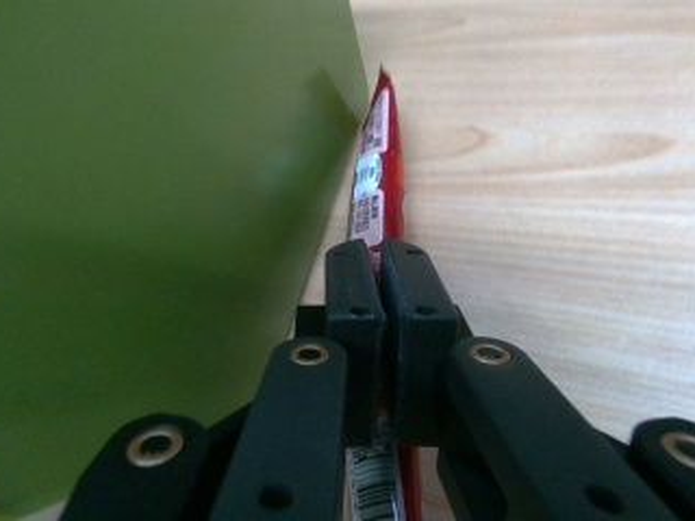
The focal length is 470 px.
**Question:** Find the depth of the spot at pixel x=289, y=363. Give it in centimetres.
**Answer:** 7 centimetres

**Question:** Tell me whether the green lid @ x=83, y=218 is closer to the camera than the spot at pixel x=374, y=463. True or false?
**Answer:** True

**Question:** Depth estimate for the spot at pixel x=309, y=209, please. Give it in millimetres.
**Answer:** 120 millimetres

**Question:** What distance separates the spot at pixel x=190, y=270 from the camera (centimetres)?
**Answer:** 9 centimetres

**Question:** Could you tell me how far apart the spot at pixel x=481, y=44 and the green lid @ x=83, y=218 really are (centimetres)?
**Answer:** 16 centimetres

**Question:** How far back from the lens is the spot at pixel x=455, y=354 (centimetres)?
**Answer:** 7 centimetres

